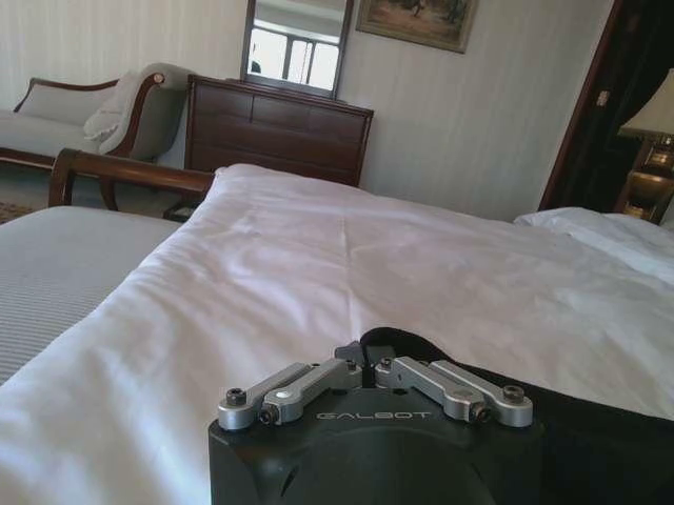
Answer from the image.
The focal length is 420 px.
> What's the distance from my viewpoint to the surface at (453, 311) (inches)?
~22.7in
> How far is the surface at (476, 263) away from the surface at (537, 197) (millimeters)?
~2954mm
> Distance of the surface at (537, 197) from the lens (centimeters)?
~336.5cm
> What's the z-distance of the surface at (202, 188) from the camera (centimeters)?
~127.0cm
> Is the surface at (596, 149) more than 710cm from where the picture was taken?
nope
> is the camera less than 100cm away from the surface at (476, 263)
yep
